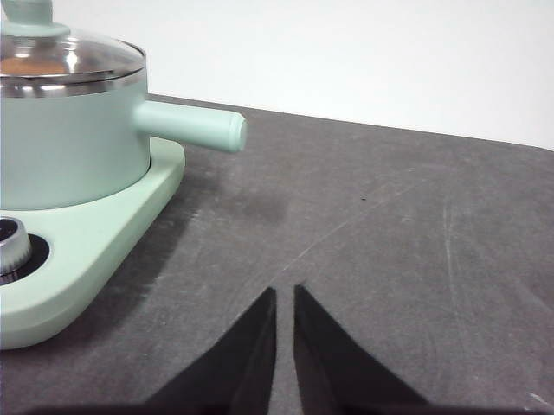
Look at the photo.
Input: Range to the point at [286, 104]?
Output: roughly 727 mm
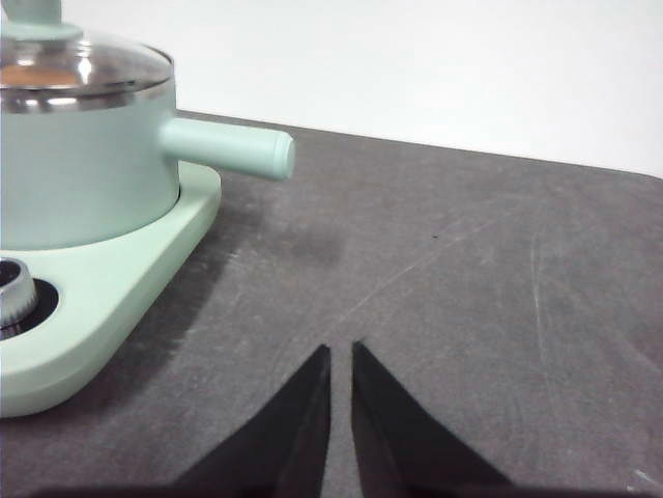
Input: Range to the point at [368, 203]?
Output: roughly 520 mm
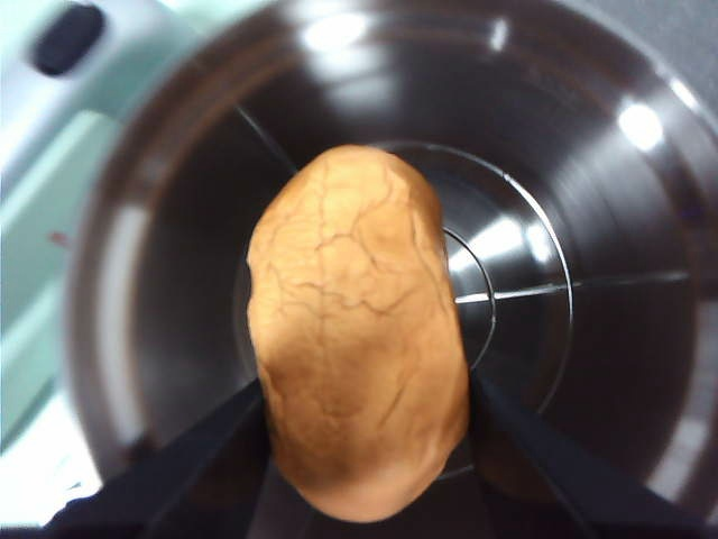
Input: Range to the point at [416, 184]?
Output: roughly 123 mm
